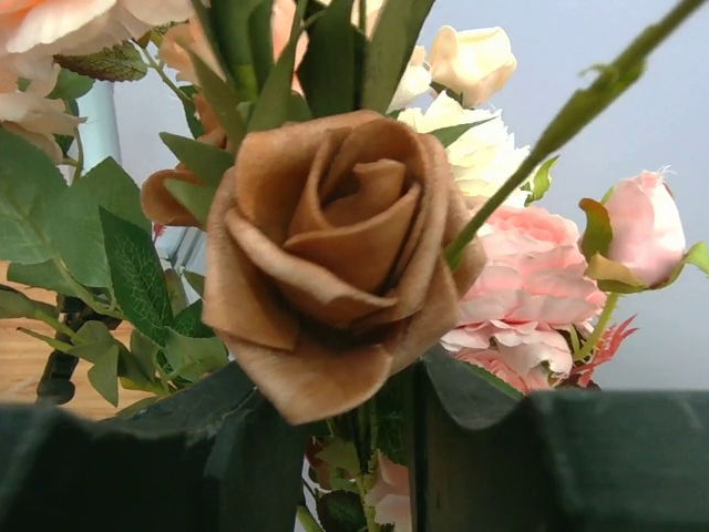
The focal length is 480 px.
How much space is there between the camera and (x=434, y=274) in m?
0.079

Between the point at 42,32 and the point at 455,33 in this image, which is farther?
the point at 455,33

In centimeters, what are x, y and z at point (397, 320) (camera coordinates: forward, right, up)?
(7.9, 0.7, -0.9)

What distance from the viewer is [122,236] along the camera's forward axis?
0.153 metres

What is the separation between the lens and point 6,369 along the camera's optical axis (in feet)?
1.593

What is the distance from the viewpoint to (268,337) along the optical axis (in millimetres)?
78

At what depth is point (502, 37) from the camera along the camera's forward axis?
0.252 metres

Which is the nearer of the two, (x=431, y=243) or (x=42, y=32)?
(x=431, y=243)

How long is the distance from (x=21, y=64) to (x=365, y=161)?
0.313 ft

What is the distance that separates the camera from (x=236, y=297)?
0.076 m

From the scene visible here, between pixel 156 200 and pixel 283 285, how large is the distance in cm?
5.1

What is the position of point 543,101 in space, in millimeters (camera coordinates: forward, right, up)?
(392, 160, 139)

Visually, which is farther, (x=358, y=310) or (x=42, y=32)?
(x=42, y=32)

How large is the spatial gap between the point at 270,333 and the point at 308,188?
0.080ft

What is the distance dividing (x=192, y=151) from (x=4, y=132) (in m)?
0.070

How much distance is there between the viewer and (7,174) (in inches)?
5.53

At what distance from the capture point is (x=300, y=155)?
79mm
